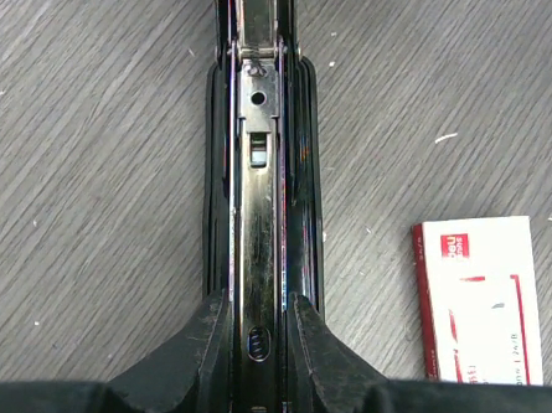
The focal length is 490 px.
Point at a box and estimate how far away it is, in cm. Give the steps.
Location: (475, 267)
Edges: (420, 308), (536, 298)
Apparent span = √((536 − 420)² + (308 − 298)²) = 116 px
Real span ≈ 4.0 cm
Depth = focal length × real span / apparent span = 490 × 4.0 / 116 = 16.9 cm
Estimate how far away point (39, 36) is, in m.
0.166
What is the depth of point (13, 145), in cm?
16.2
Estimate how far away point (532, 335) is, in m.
0.165
